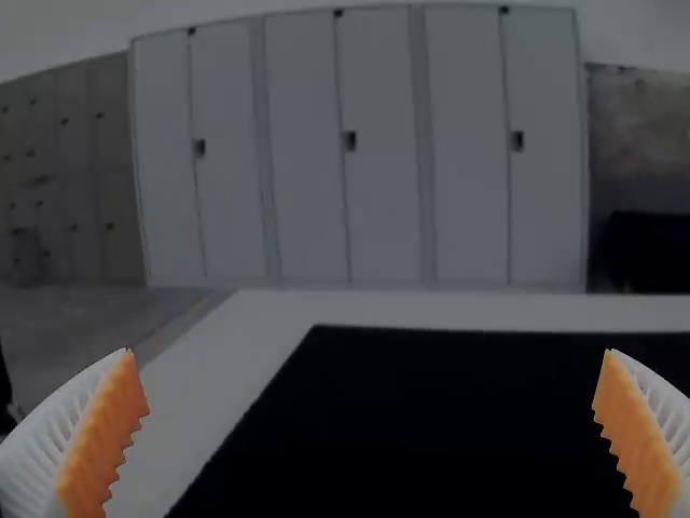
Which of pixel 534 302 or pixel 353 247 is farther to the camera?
pixel 353 247

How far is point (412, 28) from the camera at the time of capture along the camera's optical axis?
327.2 centimetres

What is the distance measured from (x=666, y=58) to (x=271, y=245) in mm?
3057

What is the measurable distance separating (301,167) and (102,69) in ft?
5.693

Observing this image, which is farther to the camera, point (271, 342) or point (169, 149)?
point (169, 149)

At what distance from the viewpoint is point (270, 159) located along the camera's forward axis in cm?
363.1

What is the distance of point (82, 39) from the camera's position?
3638 millimetres

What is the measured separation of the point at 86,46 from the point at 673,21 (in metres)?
4.313

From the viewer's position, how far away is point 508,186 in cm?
343.0

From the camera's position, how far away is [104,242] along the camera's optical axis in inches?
158.85

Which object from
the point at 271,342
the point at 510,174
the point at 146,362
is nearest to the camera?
the point at 271,342

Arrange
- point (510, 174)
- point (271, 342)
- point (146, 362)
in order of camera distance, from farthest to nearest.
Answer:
1. point (510, 174)
2. point (146, 362)
3. point (271, 342)

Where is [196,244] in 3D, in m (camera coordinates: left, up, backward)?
(1.219, 0.171, -3.884)

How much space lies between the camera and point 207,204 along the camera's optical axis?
148.96 inches

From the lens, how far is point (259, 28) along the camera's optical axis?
341.1 cm

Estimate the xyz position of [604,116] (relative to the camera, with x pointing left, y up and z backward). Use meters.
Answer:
(-1.563, 1.053, -3.686)

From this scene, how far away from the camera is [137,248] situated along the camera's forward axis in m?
4.014

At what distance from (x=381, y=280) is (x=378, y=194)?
53.7 centimetres

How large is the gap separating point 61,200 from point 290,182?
193.3cm

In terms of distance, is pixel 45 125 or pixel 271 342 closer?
pixel 271 342

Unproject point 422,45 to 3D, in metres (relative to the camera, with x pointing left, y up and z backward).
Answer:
(-0.270, 1.321, -3.290)

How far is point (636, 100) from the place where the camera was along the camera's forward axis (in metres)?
3.612

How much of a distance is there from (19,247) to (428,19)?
3.573m
